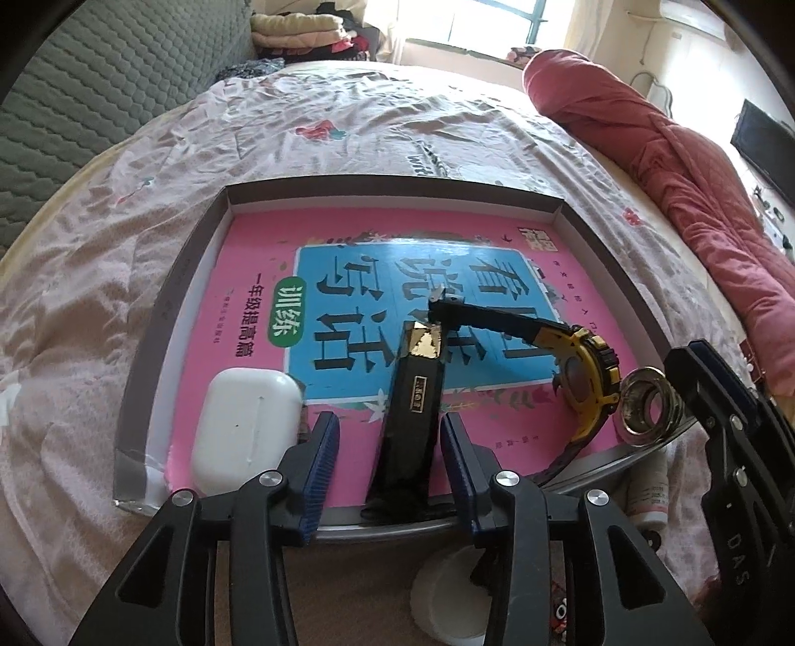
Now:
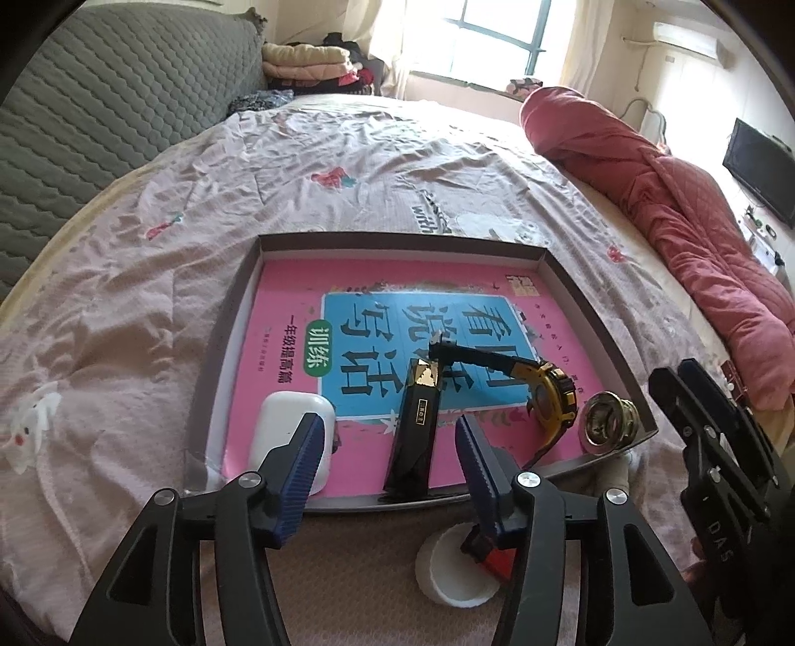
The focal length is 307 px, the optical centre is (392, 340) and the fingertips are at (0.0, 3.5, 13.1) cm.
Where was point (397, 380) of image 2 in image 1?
[387, 350]
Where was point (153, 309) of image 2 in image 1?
[109, 279]
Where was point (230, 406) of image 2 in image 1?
[178, 389]
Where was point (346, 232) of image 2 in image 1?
[327, 176]
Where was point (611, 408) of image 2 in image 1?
[653, 387]
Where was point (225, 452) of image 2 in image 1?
[170, 447]
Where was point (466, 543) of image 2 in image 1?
[476, 572]
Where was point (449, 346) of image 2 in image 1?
[455, 304]
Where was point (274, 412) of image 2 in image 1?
[219, 397]
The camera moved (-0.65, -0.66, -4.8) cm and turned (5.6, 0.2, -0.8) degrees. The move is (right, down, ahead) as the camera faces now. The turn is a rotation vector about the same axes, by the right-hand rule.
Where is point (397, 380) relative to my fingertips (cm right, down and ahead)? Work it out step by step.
Match in image 1: (387, 350)
Lens distortion: small
With the camera's turn undone = (387, 350) rotated by (-5.6, -0.2, 0.8) degrees = (386, 380)
Shift in x = 386 − 397 = -11 px
Pixels from centre = 386 − 392 = -6 px
Depth = (focal length × move right − pixels from centre × move ahead) ÷ shift = (307 × (-0.65) − (-6) × (-4.8)) ÷ (-11) = (-199.55 − 28.8) ÷ (-11) = -228.35 ÷ (-11) = 20.8 cm
Right of the camera = (x − centre x) × depth ÷ focal length = (397 − 392) × 20.8 ÷ 307 = 0.3 cm
Down from the camera = (y − centre y) × depth ÷ focal length = (380 − 340) × 20.8 ÷ 307 = 2.7 cm
From the fingertips = (right, down, depth) − fingertips = (0.3, 2.7, 20.8) − (0.0, 3.5, 13.1) = (0.3, -0.8, 7.7) cm
If I closed now, would that point be between the fingertips? no
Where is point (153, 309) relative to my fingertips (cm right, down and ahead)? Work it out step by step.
Match in image 1: (109, 279)
Lens distortion: too large to triangulate
Estimated depth ≈ 20.2 cm
Right of the camera ≈ -20.3 cm
Down from the camera ≈ -2.7 cm
From the fingertips = (right, down, depth) − fingertips = (-20.3, -2.7, 20.2) − (0.0, 3.5, 13.1) = (-20.3, -6.2, 7.1) cm
If I closed now, would that point be between the fingertips? no
